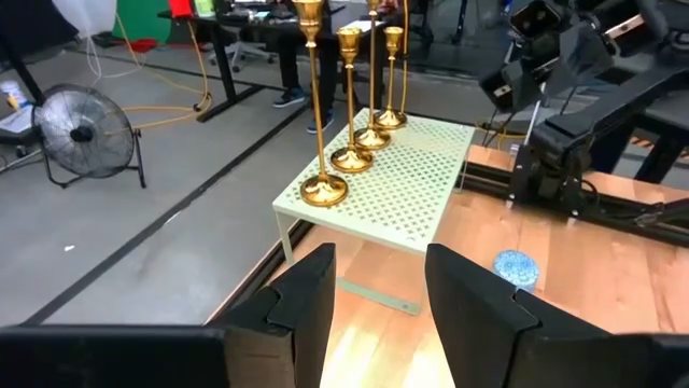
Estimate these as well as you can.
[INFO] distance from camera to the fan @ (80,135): 2.01 metres
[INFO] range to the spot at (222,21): 2.13 metres
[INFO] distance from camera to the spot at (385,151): 0.57 metres
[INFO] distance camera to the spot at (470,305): 0.07 metres
